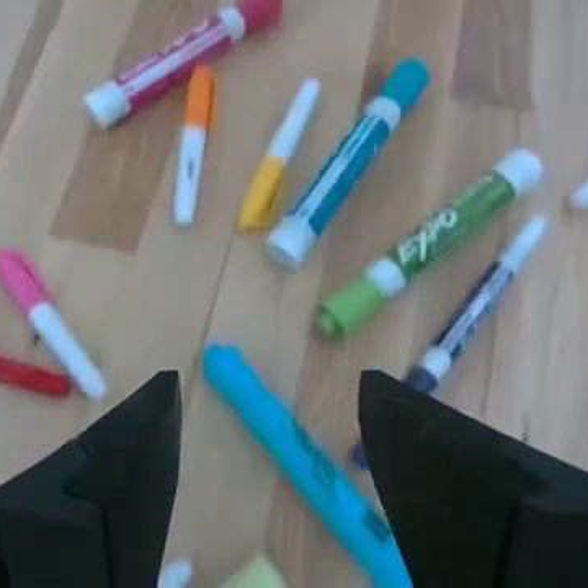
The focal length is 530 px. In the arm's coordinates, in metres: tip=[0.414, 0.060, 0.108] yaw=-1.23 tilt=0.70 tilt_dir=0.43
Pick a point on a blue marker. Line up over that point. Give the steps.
Blue marker: pixel (299, 466)
Going straight down, the gripper lands at: (266, 429)
Offset right in the picture ≈ 0.012 m
Offset up in the picture ≈ -0.014 m
Picture right, in the arm's axes = (cos(yaw), sin(yaw)) = (cos(-1.23), sin(-1.23)) = (0.334, -0.942)
Picture up, in the arm's axes = (-sin(yaw), cos(yaw)) = (0.942, 0.334)
Move = offset right * picture right + offset up * picture up = 0.012 * (0.334, -0.942) + (-0.014) * (0.942, 0.334) = (-0.009, -0.016) m
New position = tip + move = (0.414, 0.060) + (-0.009, -0.016) = (0.405, 0.044) m
Length of the move = sqrt((-0.009)^2 + (-0.016)^2) = 0.018 m
Lined up before the move (within 0.02 m)? 0.018 < 0.02, so yes
